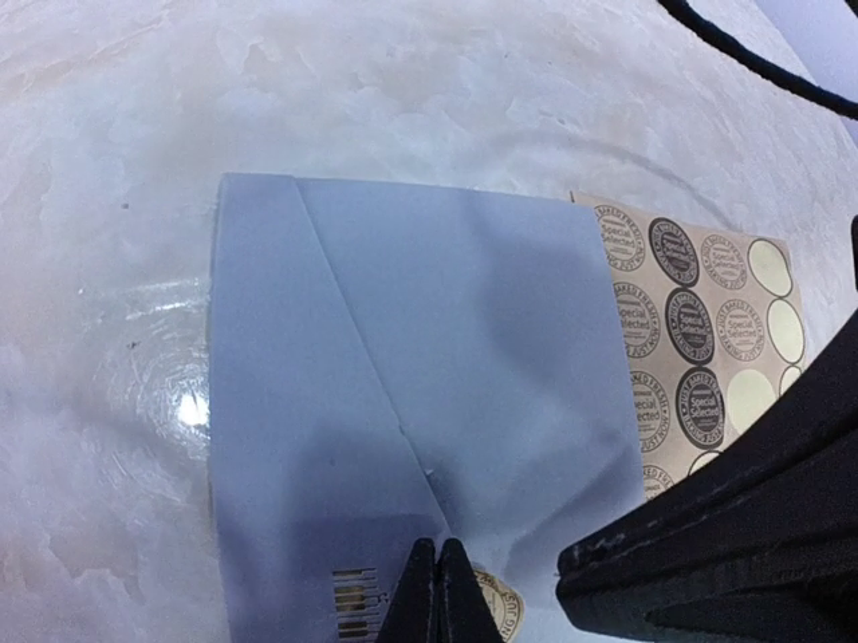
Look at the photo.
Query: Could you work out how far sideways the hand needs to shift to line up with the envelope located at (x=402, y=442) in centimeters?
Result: 0.7 centimetres left
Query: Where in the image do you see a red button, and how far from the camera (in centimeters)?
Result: red button not found
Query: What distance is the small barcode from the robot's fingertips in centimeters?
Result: 2.0 centimetres
